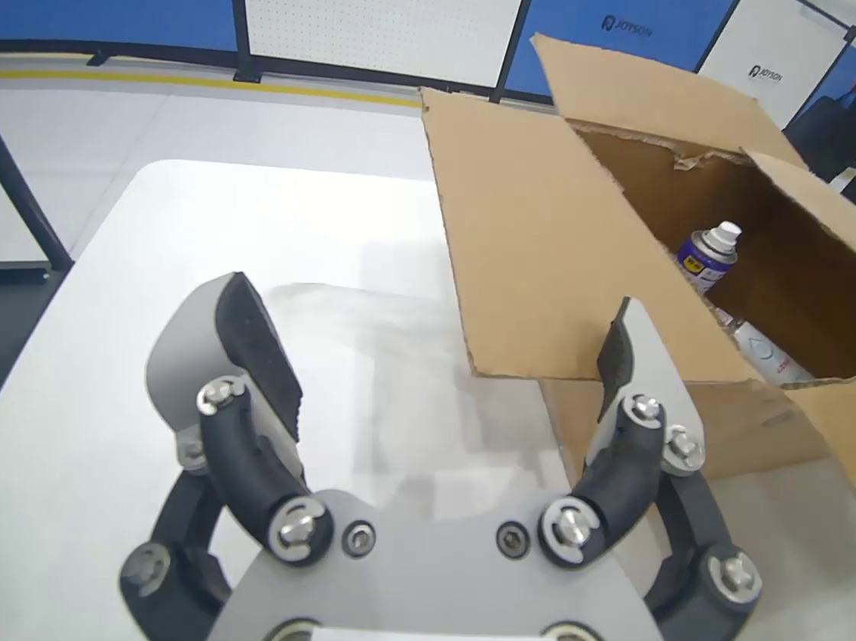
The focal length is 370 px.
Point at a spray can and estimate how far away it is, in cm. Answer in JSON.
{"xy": [709, 255], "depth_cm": 31.3}
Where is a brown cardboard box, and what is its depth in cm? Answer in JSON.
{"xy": [569, 213], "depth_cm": 18.4}
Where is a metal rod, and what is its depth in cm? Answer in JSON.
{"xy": [518, 21], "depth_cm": 214.9}
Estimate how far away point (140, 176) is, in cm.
37.6
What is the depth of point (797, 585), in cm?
22.4
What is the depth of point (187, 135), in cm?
152.4
